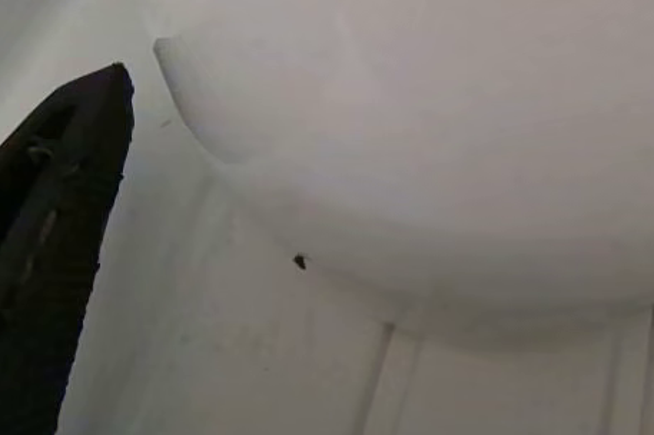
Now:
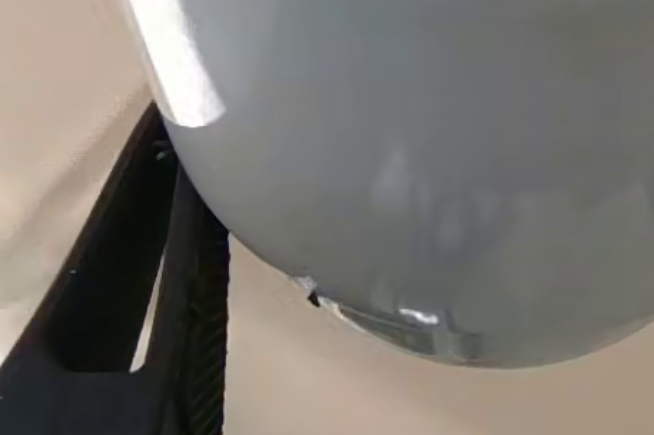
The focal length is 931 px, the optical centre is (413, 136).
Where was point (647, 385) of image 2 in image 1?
out of view
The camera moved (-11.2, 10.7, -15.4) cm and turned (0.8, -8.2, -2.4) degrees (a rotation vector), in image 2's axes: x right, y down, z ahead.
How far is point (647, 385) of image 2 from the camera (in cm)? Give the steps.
Same point in image 1: out of view, so can't triangulate
Depth by eye ≈ 24.5 cm
